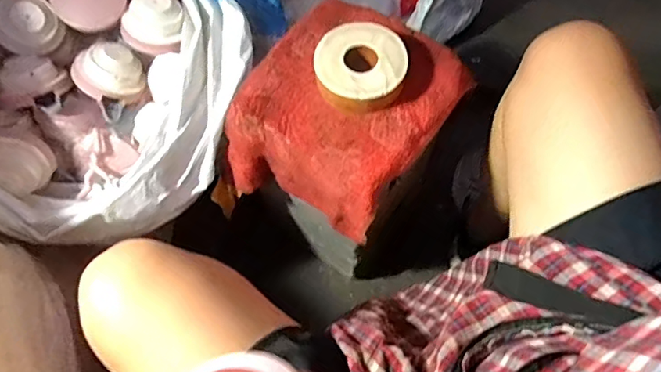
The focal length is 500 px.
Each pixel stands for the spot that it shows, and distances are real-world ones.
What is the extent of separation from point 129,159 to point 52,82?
5.06 inches

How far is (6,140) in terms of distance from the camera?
22.11 inches

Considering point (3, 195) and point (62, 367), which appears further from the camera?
point (3, 195)

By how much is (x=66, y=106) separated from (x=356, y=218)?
0.375 meters

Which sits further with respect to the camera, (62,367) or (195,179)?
(195,179)

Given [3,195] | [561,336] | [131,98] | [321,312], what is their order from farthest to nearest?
[321,312] → [131,98] → [3,195] → [561,336]

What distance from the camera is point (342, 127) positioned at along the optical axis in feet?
1.758

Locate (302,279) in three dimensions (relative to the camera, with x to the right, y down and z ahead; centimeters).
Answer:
(-5.0, 16.6, 89.0)

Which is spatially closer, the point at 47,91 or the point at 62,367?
the point at 62,367

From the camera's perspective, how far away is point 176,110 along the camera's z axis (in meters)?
0.577

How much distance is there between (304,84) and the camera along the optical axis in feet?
1.839

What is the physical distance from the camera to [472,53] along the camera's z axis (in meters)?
1.047

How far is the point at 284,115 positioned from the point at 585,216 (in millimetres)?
314

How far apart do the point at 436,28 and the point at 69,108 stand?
0.669m

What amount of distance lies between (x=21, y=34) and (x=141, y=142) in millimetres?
188

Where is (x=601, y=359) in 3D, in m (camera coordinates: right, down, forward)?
(0.141, 0.090, 0.257)

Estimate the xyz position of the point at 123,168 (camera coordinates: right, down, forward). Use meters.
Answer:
(-0.260, -0.022, 0.625)

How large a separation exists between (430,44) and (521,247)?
25.1 centimetres

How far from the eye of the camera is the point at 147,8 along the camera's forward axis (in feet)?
2.015

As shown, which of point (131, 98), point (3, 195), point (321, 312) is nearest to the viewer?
point (3, 195)

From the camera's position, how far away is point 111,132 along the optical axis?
60.7 centimetres

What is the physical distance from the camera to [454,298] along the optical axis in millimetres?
586

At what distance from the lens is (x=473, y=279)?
57.3 centimetres
